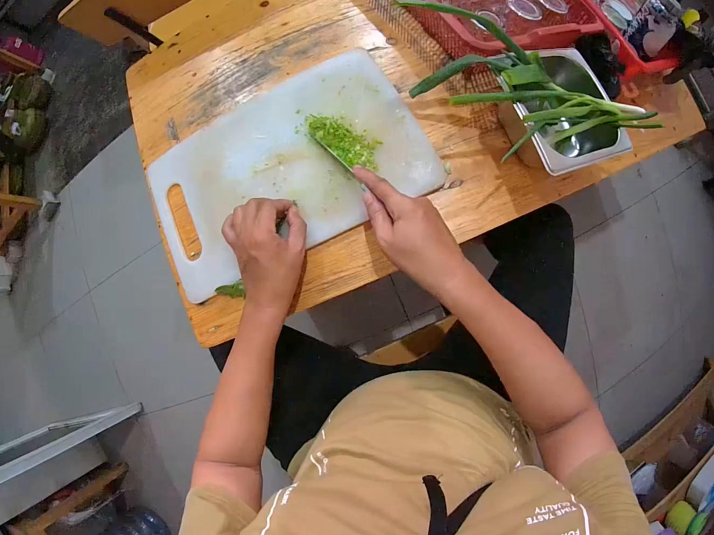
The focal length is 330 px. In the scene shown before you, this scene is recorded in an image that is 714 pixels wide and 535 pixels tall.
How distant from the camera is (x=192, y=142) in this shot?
45.1 centimetres

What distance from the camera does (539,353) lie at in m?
0.300

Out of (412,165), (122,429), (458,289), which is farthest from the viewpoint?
(122,429)

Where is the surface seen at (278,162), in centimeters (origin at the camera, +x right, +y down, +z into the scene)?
(-10.5, -14.5, 42.9)

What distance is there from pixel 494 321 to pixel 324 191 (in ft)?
0.853

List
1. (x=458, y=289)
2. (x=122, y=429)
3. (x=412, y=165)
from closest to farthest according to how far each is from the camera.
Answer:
1. (x=458, y=289)
2. (x=412, y=165)
3. (x=122, y=429)

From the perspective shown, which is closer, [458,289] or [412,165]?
[458,289]

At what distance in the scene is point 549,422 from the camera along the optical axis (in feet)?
0.952

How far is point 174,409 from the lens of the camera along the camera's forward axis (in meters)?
1.135

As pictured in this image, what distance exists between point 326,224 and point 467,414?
287 millimetres

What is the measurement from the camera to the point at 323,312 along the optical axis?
1.059 m

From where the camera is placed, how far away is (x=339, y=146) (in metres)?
0.413

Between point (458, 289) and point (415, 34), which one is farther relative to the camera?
point (415, 34)

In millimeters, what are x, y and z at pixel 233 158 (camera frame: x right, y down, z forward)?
(-174, -161, 439)

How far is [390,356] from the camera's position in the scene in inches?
22.07

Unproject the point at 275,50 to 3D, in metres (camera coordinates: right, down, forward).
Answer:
(-0.121, -0.363, 0.452)

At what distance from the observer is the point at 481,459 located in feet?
0.884

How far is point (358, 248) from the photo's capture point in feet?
1.403

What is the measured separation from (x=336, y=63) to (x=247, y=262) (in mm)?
333

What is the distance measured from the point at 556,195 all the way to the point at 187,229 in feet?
1.797

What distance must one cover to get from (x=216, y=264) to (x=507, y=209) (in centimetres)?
40.9

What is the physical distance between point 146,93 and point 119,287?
3.295 feet

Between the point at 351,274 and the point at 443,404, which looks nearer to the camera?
the point at 443,404
